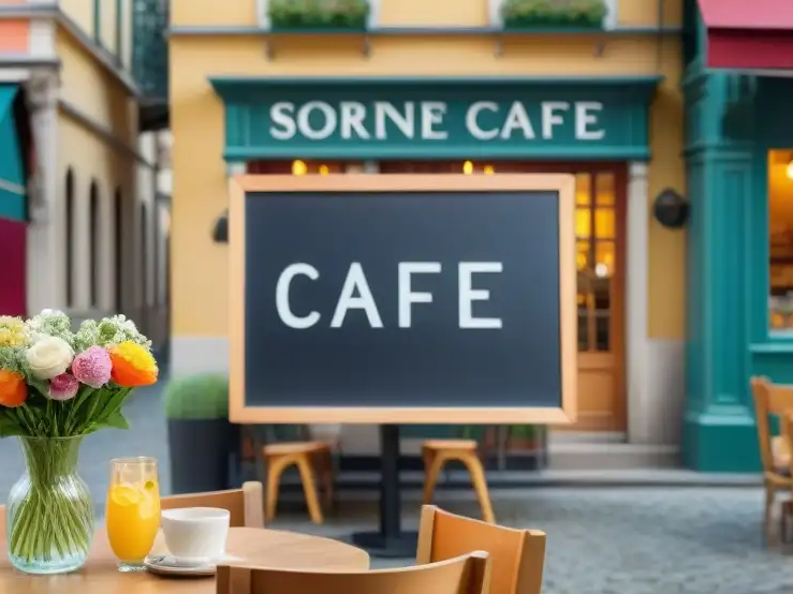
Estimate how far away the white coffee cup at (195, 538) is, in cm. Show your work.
Opposite edges: (161, 527), (229, 527)
Actual span ≈ 16.1 cm
Span in pixels = 229 − 161 = 68 px
Focal length ≈ 1400 px
Distance = focal length × actual span / span in pixels = 1400 × 16.1 / 68 = 331.5 cm
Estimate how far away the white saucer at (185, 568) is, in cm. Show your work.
Opposite edges: (147, 558), (236, 562)
Actual span ≈ 20.6 cm
Span in pixels = √((236 − 147)² + (562 − 558)²) = 89 px
Distance = focal length × actual span / span in pixels = 1400 × 20.6 / 89 = 324.0 cm
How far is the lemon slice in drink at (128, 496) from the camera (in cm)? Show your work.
Opposite edges: (107, 496), (144, 494)
Actual span ≈ 8.8 cm
Span in pixels = √((144 − 107)² + (496 − 494)²) = 37 px
Distance = focal length × actual span / span in pixels = 1400 × 8.8 / 37 = 333.0 cm
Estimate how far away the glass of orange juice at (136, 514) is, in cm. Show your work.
Opposite edges: (132, 457), (132, 571)
Actual span ≈ 27.2 cm
Span in pixels = 571 − 457 = 114 px
Distance = focal length × actual span / span in pixels = 1400 × 27.2 / 114 = 334.0 cm
